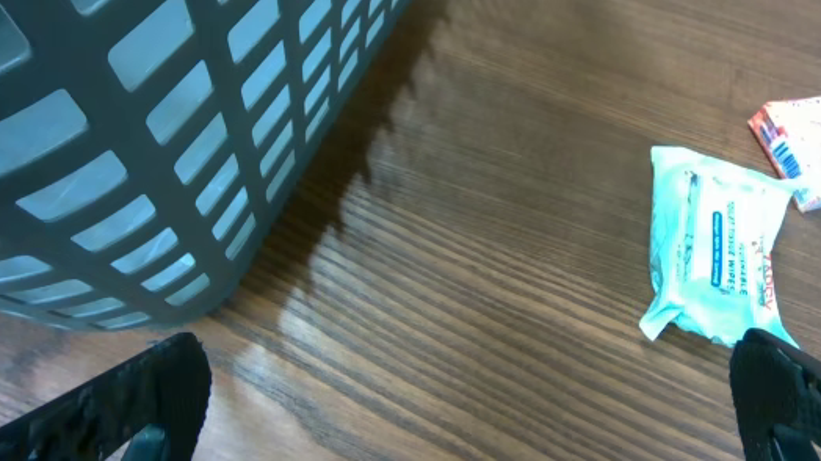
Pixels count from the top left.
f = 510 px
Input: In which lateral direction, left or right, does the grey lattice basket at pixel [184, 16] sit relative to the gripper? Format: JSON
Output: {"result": "left"}
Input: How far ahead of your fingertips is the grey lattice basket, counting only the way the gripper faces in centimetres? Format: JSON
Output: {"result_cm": 6.0}
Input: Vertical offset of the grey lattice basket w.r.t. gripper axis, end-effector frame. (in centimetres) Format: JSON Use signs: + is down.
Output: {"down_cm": -5.3}
